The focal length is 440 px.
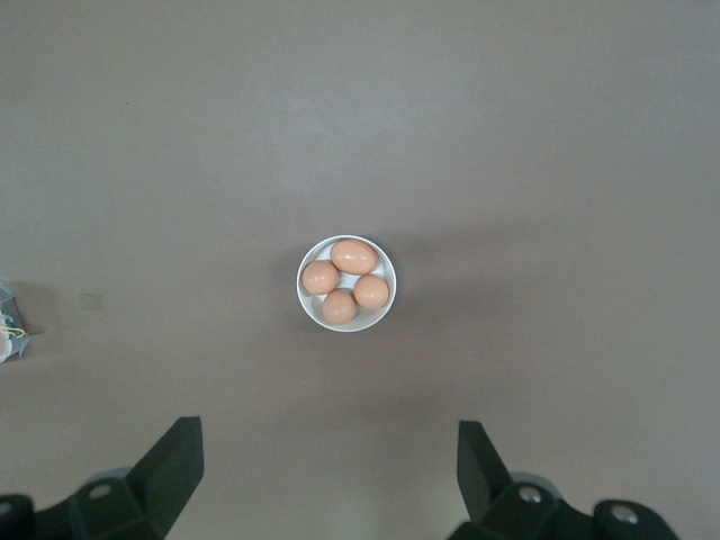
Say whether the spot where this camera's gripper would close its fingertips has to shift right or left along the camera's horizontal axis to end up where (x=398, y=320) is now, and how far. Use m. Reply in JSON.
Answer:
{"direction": "right", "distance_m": 0.059}

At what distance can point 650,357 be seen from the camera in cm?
58.8

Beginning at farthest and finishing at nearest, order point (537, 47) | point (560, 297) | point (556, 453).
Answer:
point (556, 453)
point (560, 297)
point (537, 47)

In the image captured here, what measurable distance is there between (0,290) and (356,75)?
0.535 metres

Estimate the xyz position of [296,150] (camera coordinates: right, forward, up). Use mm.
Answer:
(-81, 533, 149)

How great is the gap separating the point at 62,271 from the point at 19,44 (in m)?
0.273

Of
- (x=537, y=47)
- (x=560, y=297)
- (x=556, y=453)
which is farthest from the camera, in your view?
(x=556, y=453)

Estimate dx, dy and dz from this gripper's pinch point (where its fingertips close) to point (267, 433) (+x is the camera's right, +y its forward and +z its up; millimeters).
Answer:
(-125, 453, -170)

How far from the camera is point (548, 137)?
528mm

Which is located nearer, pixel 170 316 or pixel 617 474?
pixel 170 316

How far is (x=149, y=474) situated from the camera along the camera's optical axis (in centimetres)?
11.4

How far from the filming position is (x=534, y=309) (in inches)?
22.65

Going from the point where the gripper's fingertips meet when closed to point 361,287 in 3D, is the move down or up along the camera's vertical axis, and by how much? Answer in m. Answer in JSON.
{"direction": "up", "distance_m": 0.041}

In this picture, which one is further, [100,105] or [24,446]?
[24,446]

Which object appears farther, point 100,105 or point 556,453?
point 556,453

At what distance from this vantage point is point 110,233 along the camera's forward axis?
556 mm

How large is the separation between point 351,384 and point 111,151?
0.428 meters

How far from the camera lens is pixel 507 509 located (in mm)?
99

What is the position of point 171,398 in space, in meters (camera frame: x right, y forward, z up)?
(-0.267, 0.605, -0.178)

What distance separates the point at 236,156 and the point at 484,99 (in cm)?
30.8

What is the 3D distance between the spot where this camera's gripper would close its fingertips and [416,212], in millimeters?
415

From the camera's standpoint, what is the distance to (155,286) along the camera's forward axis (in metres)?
0.571

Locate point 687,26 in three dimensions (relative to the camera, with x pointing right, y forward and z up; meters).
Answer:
(0.376, 0.501, 0.284)

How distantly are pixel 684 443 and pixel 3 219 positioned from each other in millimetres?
973

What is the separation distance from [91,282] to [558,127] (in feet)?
2.056

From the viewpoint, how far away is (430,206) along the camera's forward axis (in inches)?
21.54

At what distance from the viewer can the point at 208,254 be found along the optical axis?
561mm
